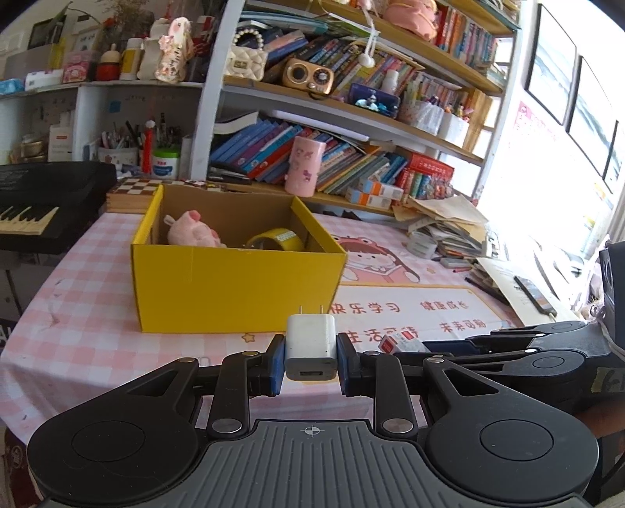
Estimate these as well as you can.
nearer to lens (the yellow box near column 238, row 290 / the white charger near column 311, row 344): The white charger
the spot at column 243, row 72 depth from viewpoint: 58.4 cm
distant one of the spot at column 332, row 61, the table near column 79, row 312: The spot at column 332, row 61
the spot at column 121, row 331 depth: 27.9 cm
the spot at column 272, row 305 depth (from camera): 33.1 cm
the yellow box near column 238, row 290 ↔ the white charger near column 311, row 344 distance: 19.7 cm
